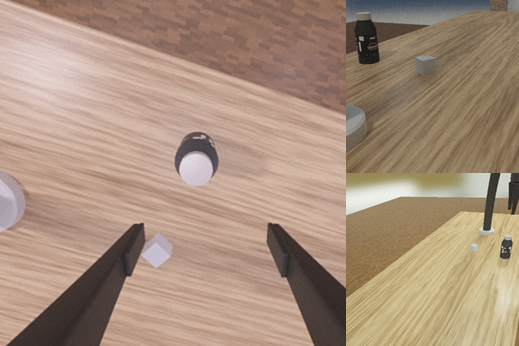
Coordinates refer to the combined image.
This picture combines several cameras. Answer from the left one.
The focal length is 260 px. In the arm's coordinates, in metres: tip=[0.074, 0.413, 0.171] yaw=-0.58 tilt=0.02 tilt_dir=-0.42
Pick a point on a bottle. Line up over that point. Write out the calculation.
Bottle: pixel (197, 161)
Where the gripper would land: (203, 176)
Offset right in the image ≈ -0.005 m
Offset up in the image ≈ 0.015 m
Image right, in the arm's axes = (cos(yaw), sin(yaw)) = (cos(-0.58), sin(-0.58)) = (0.836, -0.548)
Image up, in the arm's axes = (-sin(yaw), cos(yaw)) = (0.548, 0.836)
Move = offset right · image right + offset up · image up = -0.005 · (0.836, -0.548) + 0.015 · (0.548, 0.836) = (0.004, 0.015) m
New position = tip + move = (0.074, 0.413) + (0.004, 0.015) = (0.078, 0.428) m
Length of the move = √(0.004² + 0.015²) = 0.016 m
Lined up before moving (within 0.02 m)? 0.016 < 0.02, so yes
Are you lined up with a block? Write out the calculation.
Block: pixel (157, 250)
Where the gripper would land: (203, 176)
Offset right in the image ≈ -0.061 m
Offset up in the image ≈ -0.126 m
Image right, in the arm's axes = (cos(yaw), sin(yaw)) = (cos(-0.58), sin(-0.58)) = (0.836, -0.548)
Image up, in the arm's axes = (-sin(yaw), cos(yaw)) = (0.548, 0.836)
Move = offset right · image right + offset up · image up = -0.061 · (0.836, -0.548) + (-0.126) · (0.548, 0.836) = (-0.120, -0.072) m
New position = tip + move = (0.074, 0.413) + (-0.120, -0.072) = (-0.046, 0.341) m
Length of the move = √((-0.120)² + (-0.072)²) = 0.140 m
Lined up (within 0.02 m)? 0.140 ≥ 0.02, so no
